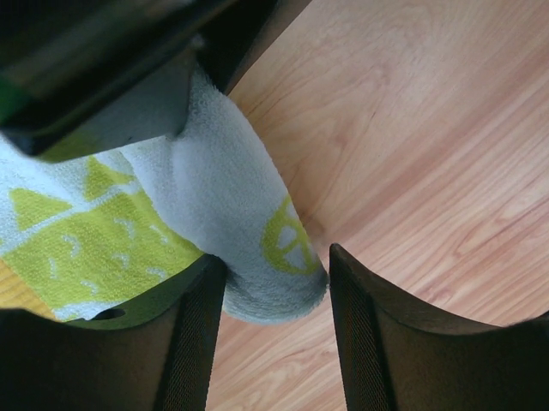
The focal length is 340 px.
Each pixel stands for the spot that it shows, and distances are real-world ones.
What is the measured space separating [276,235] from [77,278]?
0.306 feet

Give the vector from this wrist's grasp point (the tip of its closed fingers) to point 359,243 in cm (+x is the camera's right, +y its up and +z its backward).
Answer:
(3.9, 0.4, -0.8)

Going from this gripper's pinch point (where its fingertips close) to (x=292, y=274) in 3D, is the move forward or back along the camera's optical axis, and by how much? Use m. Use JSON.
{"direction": "back", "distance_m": 0.019}

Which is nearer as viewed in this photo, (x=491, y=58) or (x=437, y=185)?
(x=491, y=58)

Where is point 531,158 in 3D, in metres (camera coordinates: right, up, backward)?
(0.106, 0.021, -0.139)

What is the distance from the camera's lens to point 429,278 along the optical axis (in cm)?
16.9

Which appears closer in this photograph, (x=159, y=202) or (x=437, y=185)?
(x=159, y=202)

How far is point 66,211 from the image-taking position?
0.13 meters

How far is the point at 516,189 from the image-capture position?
0.479ft

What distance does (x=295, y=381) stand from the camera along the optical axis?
20.6cm

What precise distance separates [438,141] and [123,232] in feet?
0.45

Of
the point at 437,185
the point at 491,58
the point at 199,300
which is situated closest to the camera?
the point at 199,300

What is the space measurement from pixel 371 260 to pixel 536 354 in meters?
0.13

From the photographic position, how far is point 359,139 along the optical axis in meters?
0.13

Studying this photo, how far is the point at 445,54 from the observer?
0.389ft

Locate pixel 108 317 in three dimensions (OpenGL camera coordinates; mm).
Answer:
(-37, -24, -71)

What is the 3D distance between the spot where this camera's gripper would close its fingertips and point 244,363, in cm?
8.8

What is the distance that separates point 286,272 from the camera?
129mm

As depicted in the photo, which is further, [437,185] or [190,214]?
[437,185]

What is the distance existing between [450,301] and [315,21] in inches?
6.03

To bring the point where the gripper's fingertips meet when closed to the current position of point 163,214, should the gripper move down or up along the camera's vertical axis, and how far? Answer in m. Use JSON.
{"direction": "up", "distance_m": 0.018}

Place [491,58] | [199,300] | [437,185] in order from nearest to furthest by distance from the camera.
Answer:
1. [199,300]
2. [491,58]
3. [437,185]

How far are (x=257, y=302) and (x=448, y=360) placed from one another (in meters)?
0.09

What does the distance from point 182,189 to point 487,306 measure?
17.2 cm

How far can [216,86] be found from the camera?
0.09 m

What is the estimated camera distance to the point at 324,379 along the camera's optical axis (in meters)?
0.21

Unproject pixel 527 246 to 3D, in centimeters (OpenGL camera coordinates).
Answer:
(12.1, -1.9, -16.1)
